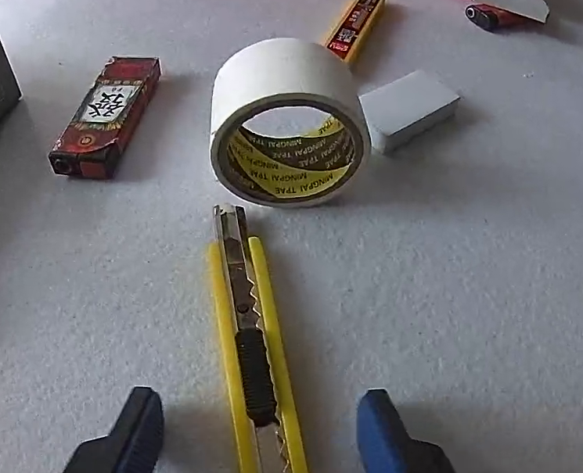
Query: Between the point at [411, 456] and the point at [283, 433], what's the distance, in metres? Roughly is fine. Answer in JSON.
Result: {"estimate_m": 0.04}
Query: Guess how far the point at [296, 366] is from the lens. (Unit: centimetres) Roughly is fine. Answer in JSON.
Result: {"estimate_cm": 13}
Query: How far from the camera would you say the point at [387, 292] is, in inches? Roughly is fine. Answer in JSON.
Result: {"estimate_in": 6}
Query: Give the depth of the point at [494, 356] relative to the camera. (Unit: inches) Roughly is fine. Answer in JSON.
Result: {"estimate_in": 5}
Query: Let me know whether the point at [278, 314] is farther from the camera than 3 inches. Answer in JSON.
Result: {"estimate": true}
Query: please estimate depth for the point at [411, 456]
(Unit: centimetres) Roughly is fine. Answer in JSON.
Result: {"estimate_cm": 9}
